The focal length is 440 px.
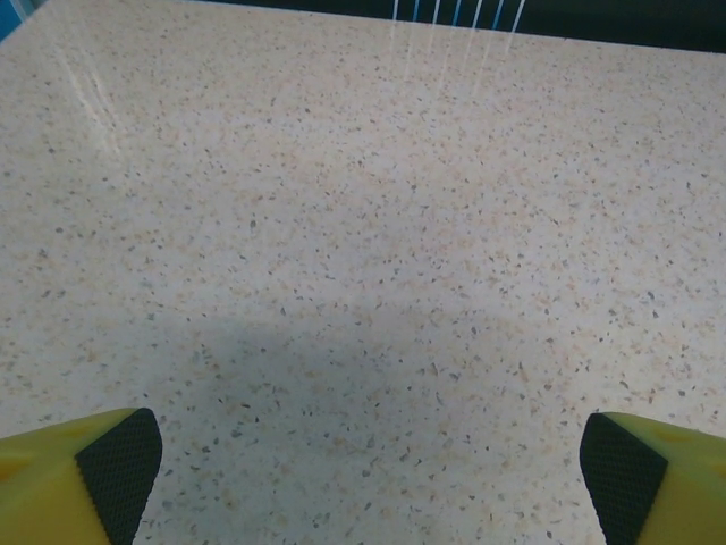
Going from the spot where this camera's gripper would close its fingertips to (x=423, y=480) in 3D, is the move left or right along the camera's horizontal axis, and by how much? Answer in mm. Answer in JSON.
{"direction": "right", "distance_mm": 22}

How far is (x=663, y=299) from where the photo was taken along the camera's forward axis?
0.226 meters

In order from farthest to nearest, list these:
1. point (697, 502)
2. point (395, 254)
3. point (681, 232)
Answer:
point (681, 232) → point (395, 254) → point (697, 502)

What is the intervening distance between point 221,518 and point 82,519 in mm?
101

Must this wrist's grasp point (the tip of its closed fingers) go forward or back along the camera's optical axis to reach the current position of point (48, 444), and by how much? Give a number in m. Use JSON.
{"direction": "back", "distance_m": 0.021}

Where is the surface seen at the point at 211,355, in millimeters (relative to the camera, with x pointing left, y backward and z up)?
(67, -194, -37)

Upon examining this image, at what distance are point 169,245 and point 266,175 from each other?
0.069 meters

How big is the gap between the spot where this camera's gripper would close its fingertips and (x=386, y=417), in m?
0.093

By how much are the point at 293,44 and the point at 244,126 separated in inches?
4.31

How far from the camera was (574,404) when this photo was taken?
19.0 centimetres

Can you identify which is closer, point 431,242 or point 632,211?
point 431,242

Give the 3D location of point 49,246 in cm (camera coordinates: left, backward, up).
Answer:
(16.0, -22.3, 1.3)

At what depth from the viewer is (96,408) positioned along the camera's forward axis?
0.582 feet

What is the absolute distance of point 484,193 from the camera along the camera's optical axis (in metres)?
0.263

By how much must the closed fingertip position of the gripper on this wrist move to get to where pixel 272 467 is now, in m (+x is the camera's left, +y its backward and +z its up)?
(0.036, -0.076, -0.041)

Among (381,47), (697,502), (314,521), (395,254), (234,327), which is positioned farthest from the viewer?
(381,47)

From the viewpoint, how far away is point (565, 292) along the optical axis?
0.738ft

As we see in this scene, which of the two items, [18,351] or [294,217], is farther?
[294,217]

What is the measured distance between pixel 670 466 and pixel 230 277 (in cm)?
19.0

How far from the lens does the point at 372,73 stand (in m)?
0.332

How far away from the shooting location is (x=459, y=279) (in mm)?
225

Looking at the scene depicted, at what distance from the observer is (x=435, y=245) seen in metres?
0.237

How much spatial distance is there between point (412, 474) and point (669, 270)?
0.180 metres

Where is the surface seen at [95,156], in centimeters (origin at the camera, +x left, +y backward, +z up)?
(16.0, -26.2, 6.9)

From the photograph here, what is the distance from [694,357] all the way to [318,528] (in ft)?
0.617

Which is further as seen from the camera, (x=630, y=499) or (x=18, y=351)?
(x=18, y=351)

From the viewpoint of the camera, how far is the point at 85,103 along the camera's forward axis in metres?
0.291
